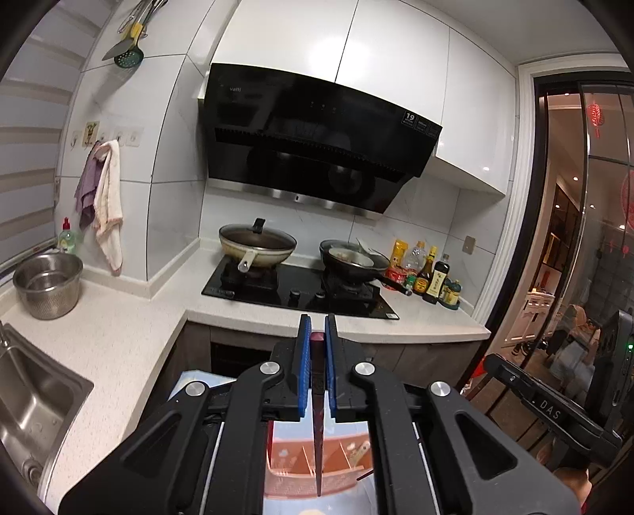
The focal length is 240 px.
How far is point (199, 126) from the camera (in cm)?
77.0
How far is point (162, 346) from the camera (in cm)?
47.4
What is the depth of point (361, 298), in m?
1.011
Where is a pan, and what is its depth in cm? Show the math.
Pixel: (346, 260)
Endpoints: (359, 283), (372, 253)
Size in the image = sqrt((372 - 359)^2 + (283 - 253)^2) = 33 px
Physical size ≈ 13.4 cm
Depth = focal length * physical size / size in the image = 240 * 13.4 / 33 = 97.5 cm
